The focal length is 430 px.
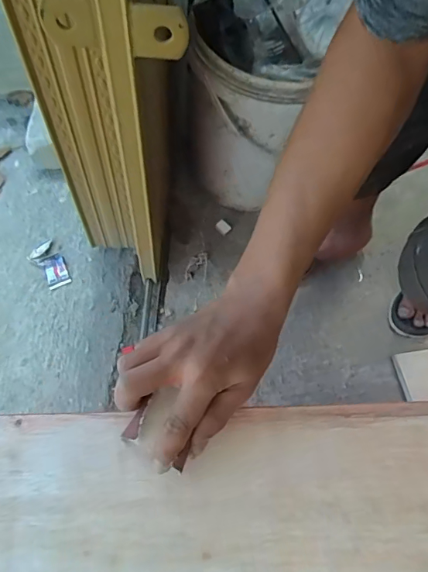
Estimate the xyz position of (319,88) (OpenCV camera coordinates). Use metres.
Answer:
(0.082, -0.154, 0.348)

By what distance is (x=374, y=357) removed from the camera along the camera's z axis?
0.883 m

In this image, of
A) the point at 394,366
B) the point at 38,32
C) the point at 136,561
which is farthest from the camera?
the point at 394,366

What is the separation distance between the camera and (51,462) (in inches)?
13.67

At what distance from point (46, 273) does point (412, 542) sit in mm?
844

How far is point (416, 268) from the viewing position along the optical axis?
21.14 inches

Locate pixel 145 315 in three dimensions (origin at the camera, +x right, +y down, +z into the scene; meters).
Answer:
(-0.144, 0.063, 0.910)

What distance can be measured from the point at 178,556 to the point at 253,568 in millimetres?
58

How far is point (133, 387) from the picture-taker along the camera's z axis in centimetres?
33.1

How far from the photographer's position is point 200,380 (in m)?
0.327

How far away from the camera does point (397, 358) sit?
2.853 ft

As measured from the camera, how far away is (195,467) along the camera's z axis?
356 mm

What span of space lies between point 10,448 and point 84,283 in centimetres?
62.1

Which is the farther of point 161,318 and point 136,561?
point 161,318

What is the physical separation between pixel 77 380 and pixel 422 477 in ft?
2.155

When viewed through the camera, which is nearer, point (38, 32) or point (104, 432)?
point (104, 432)

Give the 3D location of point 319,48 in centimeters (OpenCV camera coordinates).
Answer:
(16.8, -37.9, 70.9)

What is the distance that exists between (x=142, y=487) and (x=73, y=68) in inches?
19.48

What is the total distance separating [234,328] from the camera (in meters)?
0.352

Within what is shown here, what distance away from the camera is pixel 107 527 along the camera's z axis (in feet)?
1.092

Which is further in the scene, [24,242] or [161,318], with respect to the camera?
[24,242]

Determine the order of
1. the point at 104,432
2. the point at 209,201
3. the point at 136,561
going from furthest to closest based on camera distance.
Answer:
1. the point at 209,201
2. the point at 104,432
3. the point at 136,561

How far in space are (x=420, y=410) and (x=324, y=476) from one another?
0.108 metres
